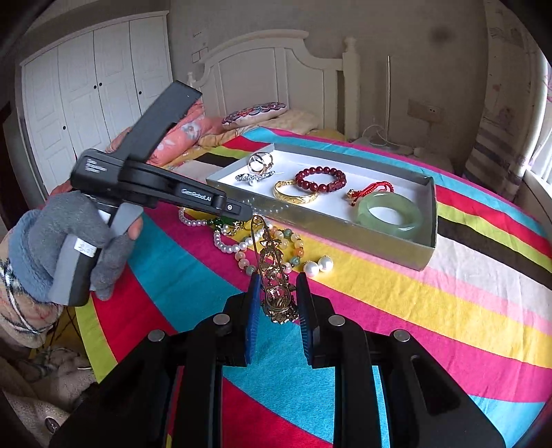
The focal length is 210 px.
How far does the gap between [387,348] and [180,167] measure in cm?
47.6

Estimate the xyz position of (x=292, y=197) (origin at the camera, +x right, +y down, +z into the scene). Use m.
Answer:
(0.017, -0.037, 0.257)

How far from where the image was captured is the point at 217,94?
141.1cm

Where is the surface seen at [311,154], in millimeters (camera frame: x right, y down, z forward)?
(58, -127, 349)

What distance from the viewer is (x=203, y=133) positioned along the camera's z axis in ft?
3.743

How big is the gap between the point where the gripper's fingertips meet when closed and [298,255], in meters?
0.069

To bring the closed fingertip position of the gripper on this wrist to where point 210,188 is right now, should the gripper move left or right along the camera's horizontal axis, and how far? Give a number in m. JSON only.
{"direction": "left", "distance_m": 0.049}

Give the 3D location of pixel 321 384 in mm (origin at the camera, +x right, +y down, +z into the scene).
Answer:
(28, 100, 107)

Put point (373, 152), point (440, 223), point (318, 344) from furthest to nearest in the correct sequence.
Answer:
point (373, 152), point (440, 223), point (318, 344)

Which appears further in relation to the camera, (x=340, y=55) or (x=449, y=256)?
(x=340, y=55)

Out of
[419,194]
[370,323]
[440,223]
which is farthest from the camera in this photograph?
[419,194]

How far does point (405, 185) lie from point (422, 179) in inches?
1.20

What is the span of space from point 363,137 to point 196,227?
0.996 meters

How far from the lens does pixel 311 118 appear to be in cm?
104.3

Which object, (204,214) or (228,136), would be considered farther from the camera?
(228,136)

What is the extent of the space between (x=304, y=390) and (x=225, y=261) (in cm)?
13.6

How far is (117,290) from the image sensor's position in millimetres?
173

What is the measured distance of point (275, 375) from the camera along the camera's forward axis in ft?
0.378

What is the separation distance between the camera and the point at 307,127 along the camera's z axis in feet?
3.316

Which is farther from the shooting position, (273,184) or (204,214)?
(273,184)

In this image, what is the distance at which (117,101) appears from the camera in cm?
132.9

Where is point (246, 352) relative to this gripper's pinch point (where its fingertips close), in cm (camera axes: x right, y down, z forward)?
(-1.2, 0.8, -6.3)

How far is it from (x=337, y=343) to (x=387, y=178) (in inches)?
11.41

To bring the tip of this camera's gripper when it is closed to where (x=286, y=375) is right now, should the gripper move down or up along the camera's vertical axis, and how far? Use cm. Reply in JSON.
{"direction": "down", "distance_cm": 6.0}

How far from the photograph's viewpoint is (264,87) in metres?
1.149

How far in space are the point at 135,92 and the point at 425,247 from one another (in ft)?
7.974

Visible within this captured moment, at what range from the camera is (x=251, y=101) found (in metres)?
1.275
